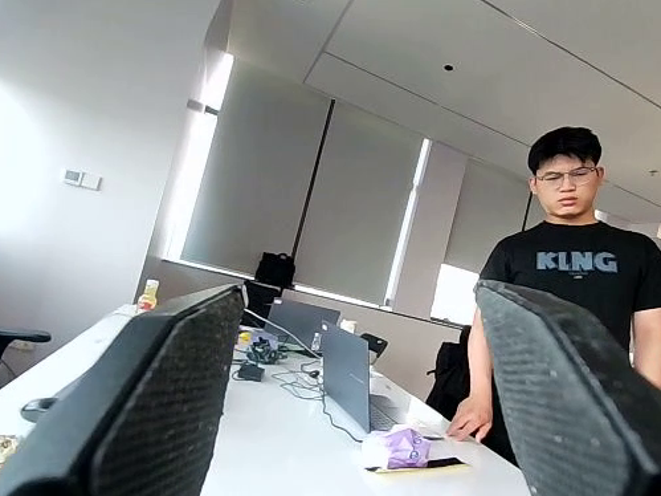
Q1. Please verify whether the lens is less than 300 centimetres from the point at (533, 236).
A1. Yes.

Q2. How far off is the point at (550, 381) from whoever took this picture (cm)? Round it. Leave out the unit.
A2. 6

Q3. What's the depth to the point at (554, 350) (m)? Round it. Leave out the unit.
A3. 0.06

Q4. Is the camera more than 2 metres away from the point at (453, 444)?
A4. No.

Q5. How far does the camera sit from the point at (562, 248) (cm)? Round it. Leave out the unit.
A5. 113

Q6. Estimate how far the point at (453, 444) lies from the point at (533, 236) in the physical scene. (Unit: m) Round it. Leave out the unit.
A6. 0.65

